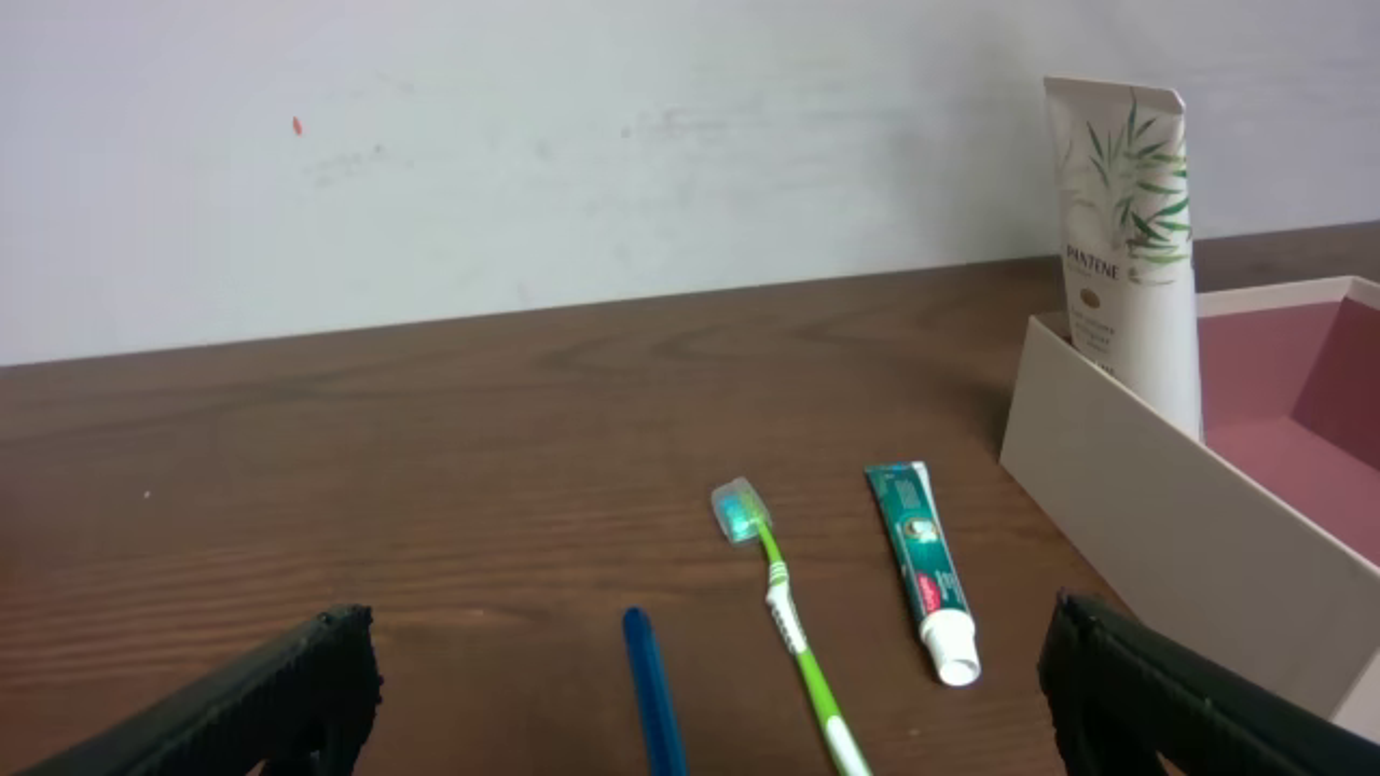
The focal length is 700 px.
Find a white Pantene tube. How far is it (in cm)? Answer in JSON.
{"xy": [1113, 119], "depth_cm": 27.1}
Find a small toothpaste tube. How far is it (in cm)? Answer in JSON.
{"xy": [898, 481], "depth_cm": 36.7}
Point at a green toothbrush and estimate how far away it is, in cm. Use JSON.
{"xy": [740, 509], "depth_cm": 36.3}
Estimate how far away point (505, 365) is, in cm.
53.6
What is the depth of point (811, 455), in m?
0.42
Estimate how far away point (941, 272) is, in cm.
64.2
